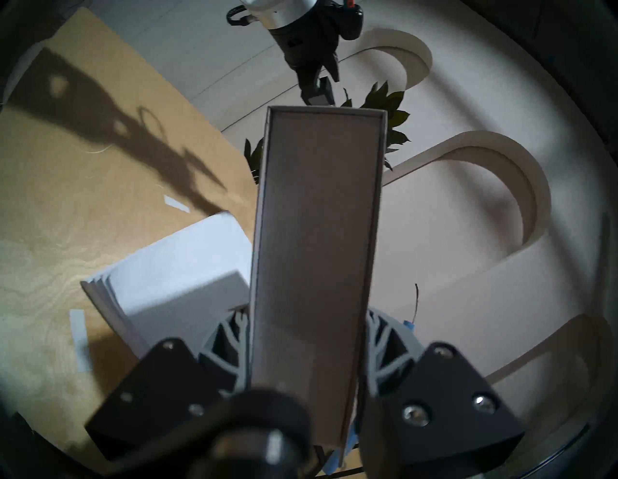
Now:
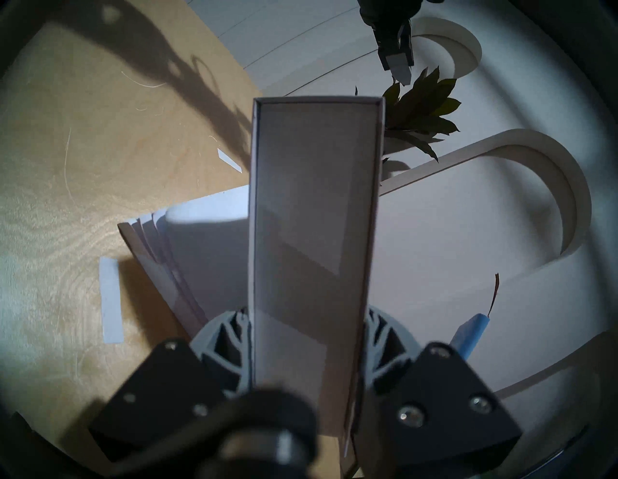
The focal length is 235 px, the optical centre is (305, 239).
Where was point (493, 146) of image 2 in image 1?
[446, 150]
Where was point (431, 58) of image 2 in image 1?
[384, 70]
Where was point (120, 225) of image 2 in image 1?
[82, 283]
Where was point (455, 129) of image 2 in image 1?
[406, 139]
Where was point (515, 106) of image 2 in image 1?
[465, 109]
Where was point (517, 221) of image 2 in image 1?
[475, 219]
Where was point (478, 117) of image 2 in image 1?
[428, 124]
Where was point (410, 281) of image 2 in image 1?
[379, 286]
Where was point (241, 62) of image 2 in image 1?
[201, 84]
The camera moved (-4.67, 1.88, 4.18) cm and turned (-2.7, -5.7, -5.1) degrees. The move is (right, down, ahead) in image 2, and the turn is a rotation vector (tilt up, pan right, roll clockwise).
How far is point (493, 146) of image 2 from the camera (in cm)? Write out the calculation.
Match in image 1: (446, 150)
Lens distortion: too large to triangulate
Depth by eye ≈ 132.4 cm
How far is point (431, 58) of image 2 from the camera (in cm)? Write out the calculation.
Match in image 1: (384, 70)
Lens distortion: too large to triangulate
Depth by eye ≈ 162.8 cm
